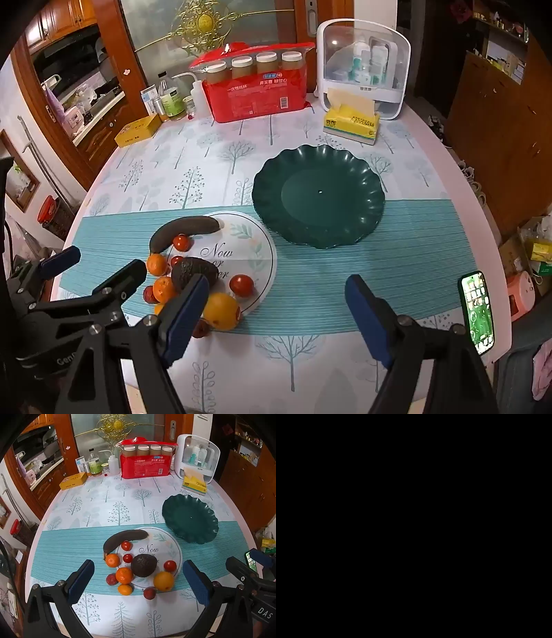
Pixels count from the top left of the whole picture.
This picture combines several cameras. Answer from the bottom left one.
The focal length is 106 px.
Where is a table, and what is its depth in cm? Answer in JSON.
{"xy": [96, 500], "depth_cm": 44.9}
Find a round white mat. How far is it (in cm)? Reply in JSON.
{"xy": [165, 541], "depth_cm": 32.8}
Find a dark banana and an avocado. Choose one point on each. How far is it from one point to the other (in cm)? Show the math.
Dark banana: at (124, 539), depth ≈ 30.9 cm
Avocado: at (143, 565), depth ≈ 23.5 cm
Difference in the image plane ≈ 7.7 cm
Depth difference = 30.9 − 23.5 = 7.4 cm
Total distance = √(difference in the image plane² + depth difference²) = √(7.7² + 7.4²) = 10.7 cm
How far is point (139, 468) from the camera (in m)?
0.483
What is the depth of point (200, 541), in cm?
30.0
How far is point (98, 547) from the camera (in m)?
0.320
